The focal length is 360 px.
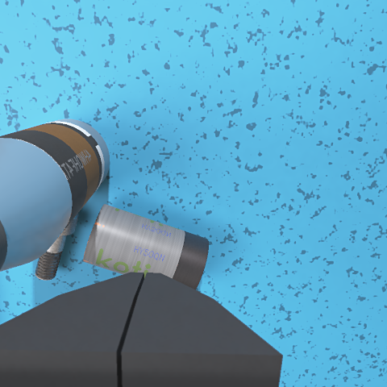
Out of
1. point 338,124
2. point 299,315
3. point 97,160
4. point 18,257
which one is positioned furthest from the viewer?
point 299,315

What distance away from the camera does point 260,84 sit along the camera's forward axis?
18.9 cm

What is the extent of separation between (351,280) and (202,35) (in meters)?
0.170

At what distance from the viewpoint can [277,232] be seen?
214mm

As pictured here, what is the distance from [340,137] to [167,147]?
95mm

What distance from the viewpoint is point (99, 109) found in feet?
0.621

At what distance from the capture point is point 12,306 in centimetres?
22.3

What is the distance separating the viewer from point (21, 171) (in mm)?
106

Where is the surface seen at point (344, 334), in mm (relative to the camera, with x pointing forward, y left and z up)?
(237, -98, -92)

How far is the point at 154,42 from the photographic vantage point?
0.593 ft

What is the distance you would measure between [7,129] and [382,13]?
203mm

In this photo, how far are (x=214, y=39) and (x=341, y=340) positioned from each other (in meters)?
0.203

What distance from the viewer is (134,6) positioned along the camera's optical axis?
175 mm

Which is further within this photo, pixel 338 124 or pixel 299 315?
pixel 299 315

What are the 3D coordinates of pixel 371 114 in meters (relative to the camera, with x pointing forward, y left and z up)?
(0.195, -0.095, 0.042)

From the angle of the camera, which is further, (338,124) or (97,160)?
(338,124)

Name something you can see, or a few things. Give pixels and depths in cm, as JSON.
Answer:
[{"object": "bolt", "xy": [54, 254], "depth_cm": 19.8}, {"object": "bottle", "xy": [3, 207], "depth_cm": 9.6}, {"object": "battery", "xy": [145, 247], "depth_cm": 18.0}]

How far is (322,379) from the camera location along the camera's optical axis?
24.7cm
